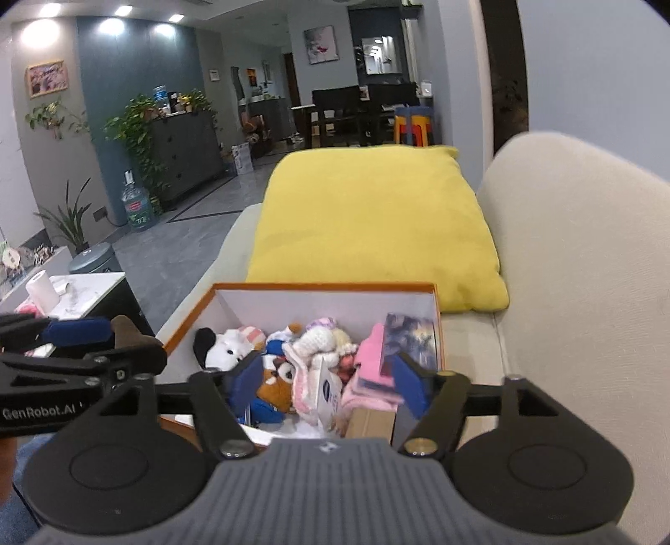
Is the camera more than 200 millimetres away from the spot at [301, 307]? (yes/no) yes
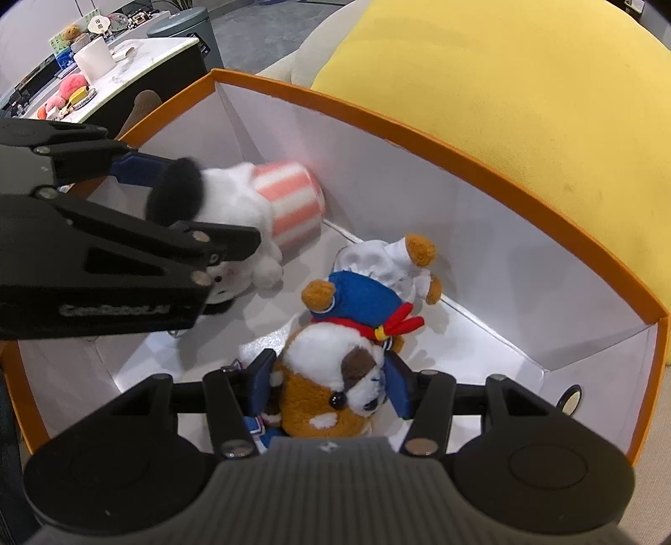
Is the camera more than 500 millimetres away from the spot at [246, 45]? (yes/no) yes
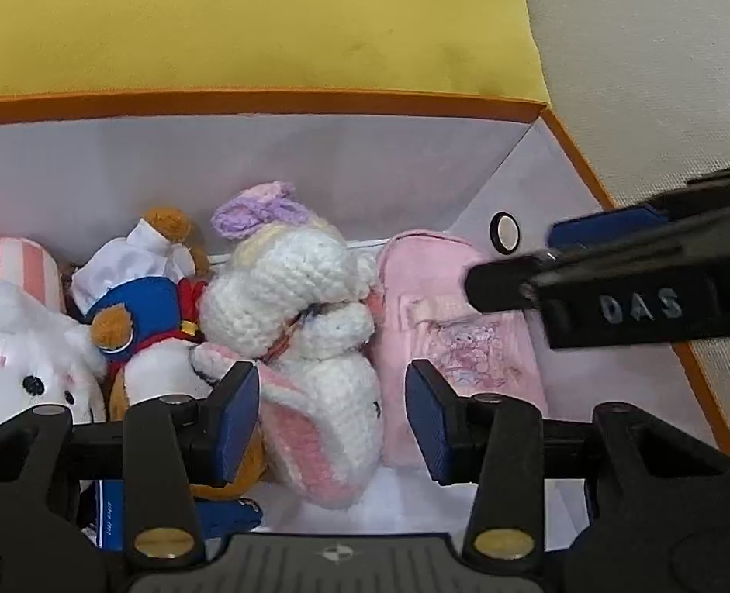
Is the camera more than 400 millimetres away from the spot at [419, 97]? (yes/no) no
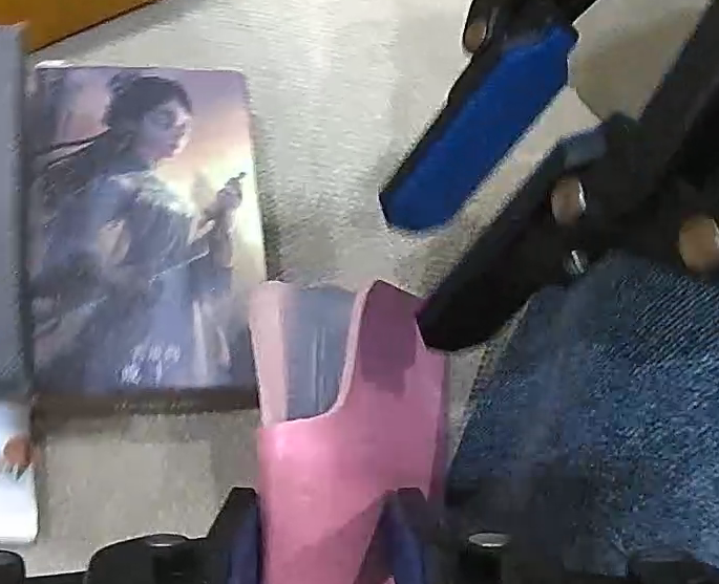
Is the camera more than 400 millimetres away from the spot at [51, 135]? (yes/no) no
